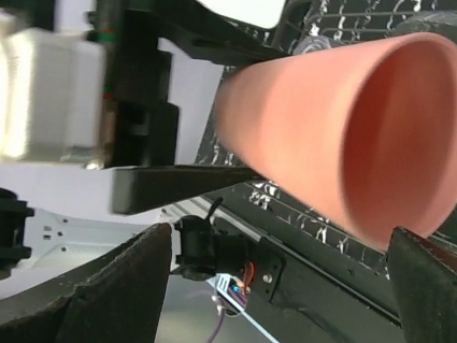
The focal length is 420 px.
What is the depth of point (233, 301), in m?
0.71
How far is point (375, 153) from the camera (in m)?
0.22
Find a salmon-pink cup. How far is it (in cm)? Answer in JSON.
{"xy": [365, 129], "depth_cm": 22.1}
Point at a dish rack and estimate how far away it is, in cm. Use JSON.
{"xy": [331, 13], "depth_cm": 65.7}
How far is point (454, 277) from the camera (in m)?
0.09
